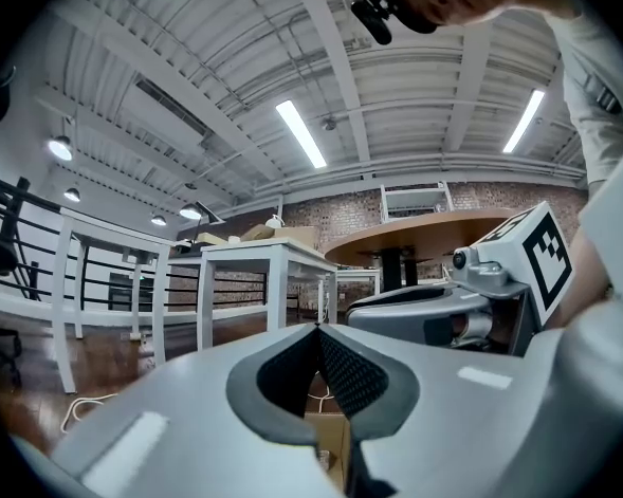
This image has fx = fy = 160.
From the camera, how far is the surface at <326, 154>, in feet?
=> approx. 9 ft
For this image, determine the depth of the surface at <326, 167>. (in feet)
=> approx. 10 ft
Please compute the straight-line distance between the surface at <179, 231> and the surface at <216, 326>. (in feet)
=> approx. 18 ft
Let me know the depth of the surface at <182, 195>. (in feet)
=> approx. 14 ft
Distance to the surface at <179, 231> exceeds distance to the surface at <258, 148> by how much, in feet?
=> approx. 8 ft
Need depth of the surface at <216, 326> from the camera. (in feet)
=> approx. 6 ft
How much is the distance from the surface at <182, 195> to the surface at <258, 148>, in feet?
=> approx. 11 ft
